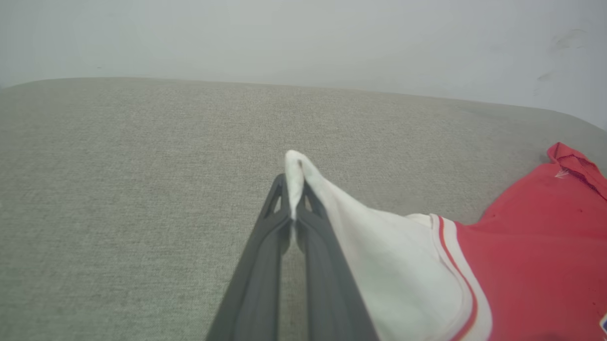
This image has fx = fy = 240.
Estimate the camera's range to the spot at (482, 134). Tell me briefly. The estimated depth of the spot at (482, 134) from the camera is 32.3 centimetres.
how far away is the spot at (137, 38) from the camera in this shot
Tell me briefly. Measured from the camera, the spot at (137, 38) is 48.6 centimetres away.
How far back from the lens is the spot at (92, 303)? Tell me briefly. From where the picture was taken, the spot at (92, 303) is about 13.2 centimetres away.
